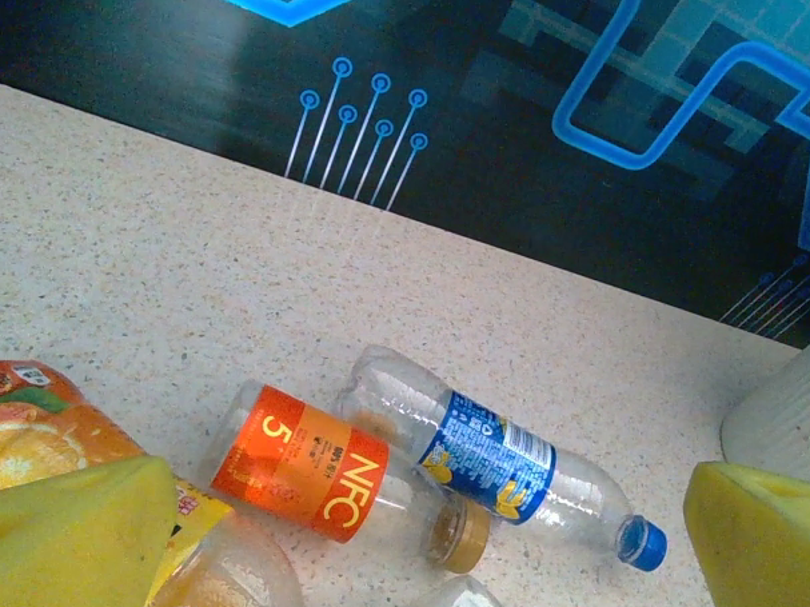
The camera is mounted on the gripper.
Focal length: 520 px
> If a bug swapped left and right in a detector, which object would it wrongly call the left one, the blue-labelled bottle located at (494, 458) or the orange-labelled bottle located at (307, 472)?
the blue-labelled bottle
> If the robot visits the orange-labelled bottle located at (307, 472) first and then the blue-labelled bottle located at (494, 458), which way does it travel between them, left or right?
right
